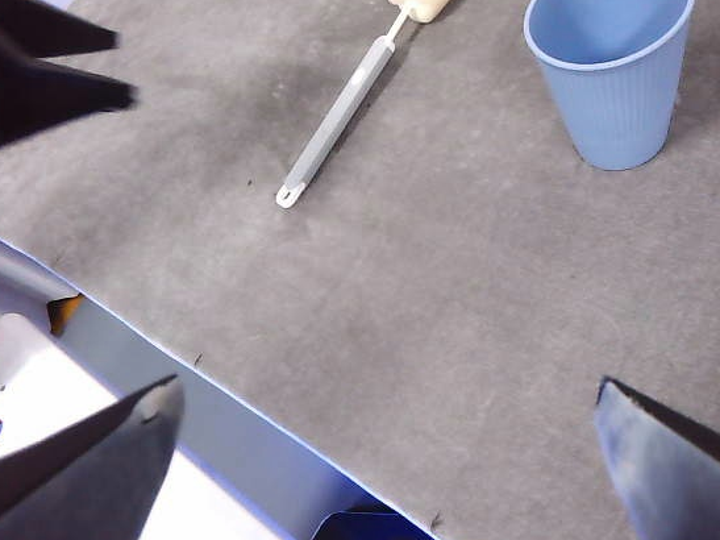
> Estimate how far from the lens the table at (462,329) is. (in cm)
Approx. 37.3 cm
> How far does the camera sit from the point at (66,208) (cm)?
Approx. 61.9 cm
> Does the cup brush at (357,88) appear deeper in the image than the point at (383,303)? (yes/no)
Yes
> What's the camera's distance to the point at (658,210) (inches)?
Approx. 13.8 in
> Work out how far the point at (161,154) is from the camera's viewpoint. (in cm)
Approx. 59.1 cm
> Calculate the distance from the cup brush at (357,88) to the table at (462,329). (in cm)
Approx. 23.2 cm
